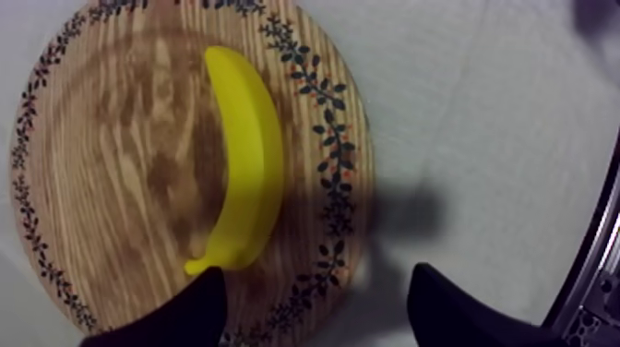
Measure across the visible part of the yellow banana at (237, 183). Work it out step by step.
Real span ≈ 13.7 cm
Opposite edges: (229, 269), (250, 63)
Span in pixels = √((250 - 229)² + (269 - 63)²) = 207 px
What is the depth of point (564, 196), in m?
0.216
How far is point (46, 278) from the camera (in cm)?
26.8
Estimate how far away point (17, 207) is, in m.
0.269
